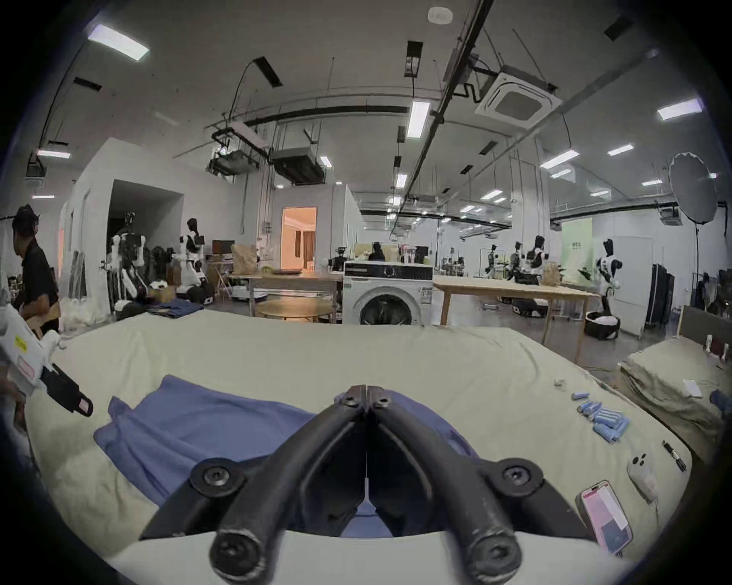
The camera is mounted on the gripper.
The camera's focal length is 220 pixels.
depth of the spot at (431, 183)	8.23 meters.
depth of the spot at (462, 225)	7.38 meters.
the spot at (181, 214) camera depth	3.48 meters.
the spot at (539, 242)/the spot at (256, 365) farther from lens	The spot at (539, 242).
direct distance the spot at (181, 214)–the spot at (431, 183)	8.89 meters.
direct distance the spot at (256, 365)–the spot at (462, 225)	8.36 meters.
